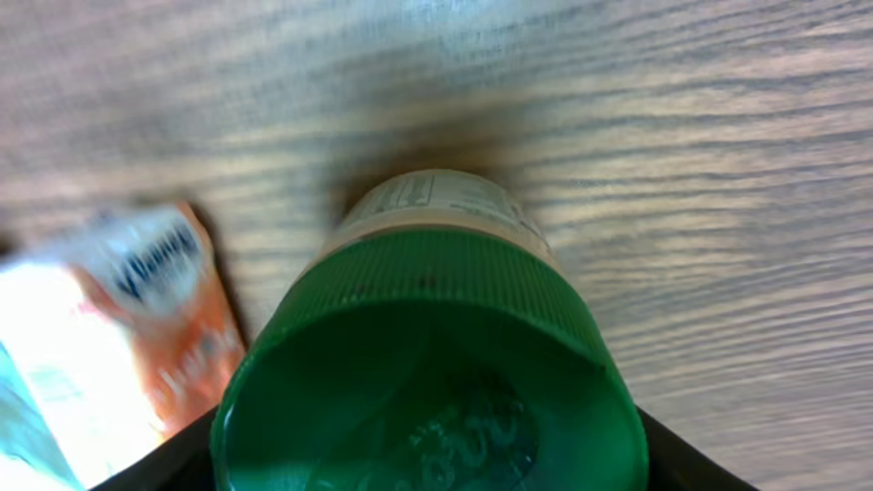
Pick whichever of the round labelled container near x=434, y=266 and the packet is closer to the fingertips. The round labelled container.
